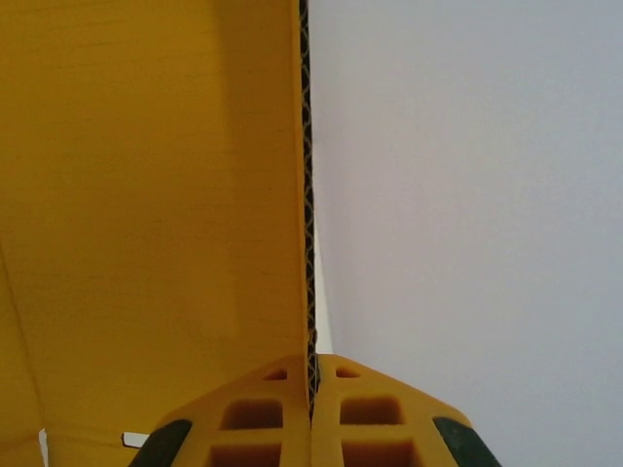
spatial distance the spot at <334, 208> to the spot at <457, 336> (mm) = 226
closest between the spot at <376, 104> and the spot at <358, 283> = spot at <376, 104>
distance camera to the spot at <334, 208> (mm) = 485
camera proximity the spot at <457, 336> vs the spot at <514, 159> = spot at <514, 159>
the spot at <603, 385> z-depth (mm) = 451
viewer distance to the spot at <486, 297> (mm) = 458
